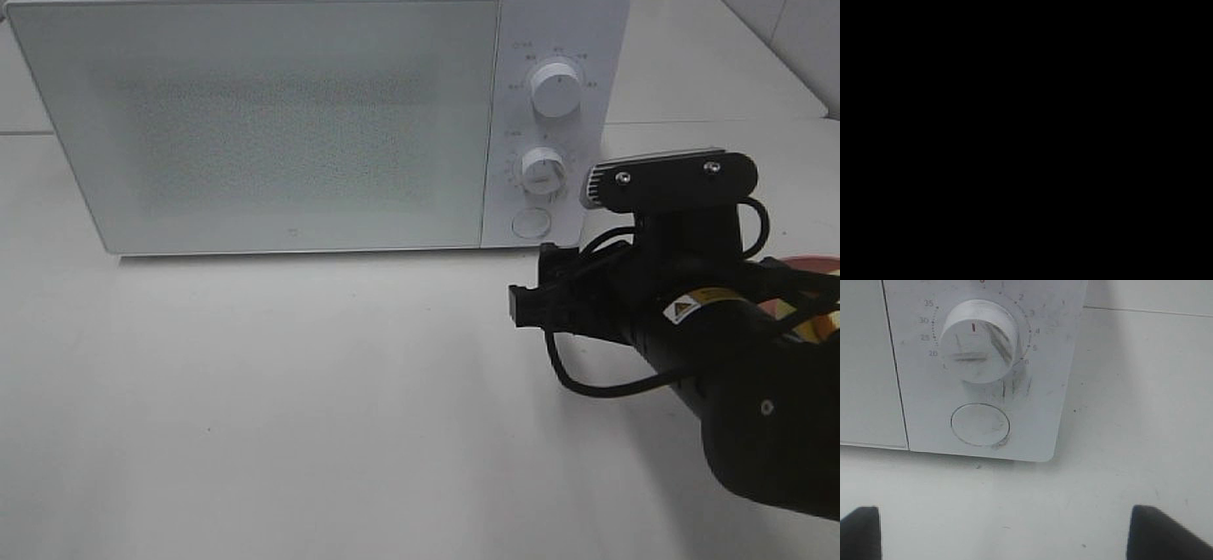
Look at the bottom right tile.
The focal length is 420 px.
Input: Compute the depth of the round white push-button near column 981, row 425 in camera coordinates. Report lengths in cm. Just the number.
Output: 25.4
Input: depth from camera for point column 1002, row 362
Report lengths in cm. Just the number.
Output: 20.2
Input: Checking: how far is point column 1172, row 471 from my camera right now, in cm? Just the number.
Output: 30.4
